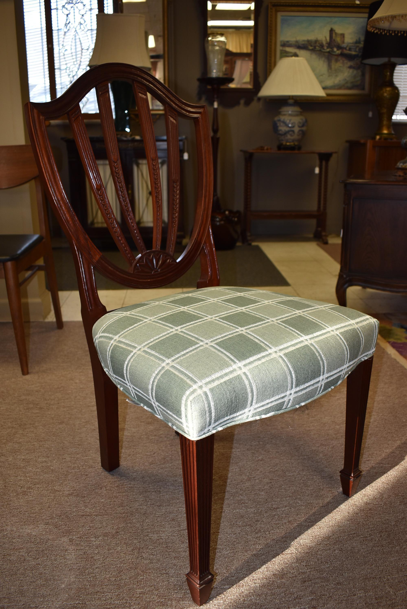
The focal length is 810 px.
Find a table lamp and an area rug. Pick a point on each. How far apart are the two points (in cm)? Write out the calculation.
Table lamp: pixel (120, 50), depth ≈ 456.5 cm
Area rug: pixel (228, 265), depth ≈ 487.4 cm
Offset in the image plane ≈ 134.7 cm
Depth offset = 487.4 − 456.5 = 30.9 cm
Distance = √(offset in the image plane² + depth offset²) = √(134.7² + 30.9²) = 138.2 cm
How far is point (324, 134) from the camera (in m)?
5.854
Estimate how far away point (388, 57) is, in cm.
523.0
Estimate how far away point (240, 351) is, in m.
2.460
